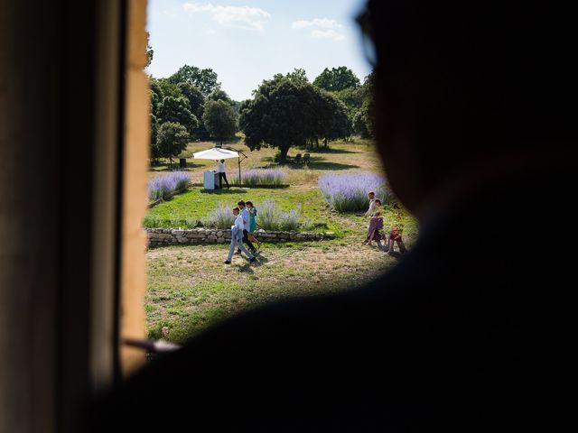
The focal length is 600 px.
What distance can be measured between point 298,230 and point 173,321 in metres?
6.82

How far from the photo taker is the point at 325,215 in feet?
57.5

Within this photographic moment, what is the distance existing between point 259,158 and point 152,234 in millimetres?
22608

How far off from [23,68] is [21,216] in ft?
1.20

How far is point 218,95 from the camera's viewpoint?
175 feet

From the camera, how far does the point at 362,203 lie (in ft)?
59.3

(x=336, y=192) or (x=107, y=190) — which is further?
(x=336, y=192)

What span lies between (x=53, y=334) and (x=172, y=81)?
6358 centimetres

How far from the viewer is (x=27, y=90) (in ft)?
4.83

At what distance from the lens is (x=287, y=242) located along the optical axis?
14.6m

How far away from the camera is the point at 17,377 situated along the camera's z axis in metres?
1.50

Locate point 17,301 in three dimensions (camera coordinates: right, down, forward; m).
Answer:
(-0.68, 0.21, 1.49)

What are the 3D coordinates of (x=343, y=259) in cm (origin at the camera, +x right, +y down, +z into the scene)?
(115, 90, 1260)

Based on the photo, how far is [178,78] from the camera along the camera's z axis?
68250mm

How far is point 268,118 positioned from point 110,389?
33.3 meters

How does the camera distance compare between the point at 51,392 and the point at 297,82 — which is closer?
the point at 51,392

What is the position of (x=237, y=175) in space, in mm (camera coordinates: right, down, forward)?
(-2206, -1777, 25875)

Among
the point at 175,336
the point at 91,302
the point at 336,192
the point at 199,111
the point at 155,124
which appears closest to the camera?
the point at 91,302

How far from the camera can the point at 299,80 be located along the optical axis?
120ft

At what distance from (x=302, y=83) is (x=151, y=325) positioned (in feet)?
93.3

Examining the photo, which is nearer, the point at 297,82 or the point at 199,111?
the point at 297,82

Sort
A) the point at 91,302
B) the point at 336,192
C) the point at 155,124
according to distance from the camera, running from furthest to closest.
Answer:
the point at 155,124 > the point at 336,192 > the point at 91,302

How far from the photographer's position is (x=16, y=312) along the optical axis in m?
1.49
